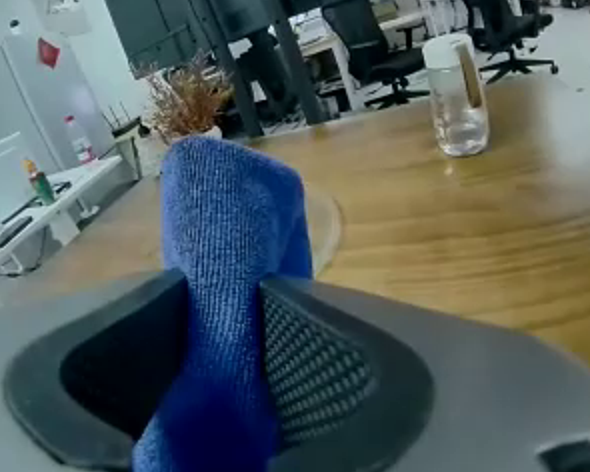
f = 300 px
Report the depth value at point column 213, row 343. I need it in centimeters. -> 11.3 centimeters.
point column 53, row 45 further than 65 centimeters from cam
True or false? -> True.
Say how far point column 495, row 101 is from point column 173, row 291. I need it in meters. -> 0.607 meters.
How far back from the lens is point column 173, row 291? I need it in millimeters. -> 101 millimeters.
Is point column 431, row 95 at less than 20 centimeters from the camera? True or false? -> False.
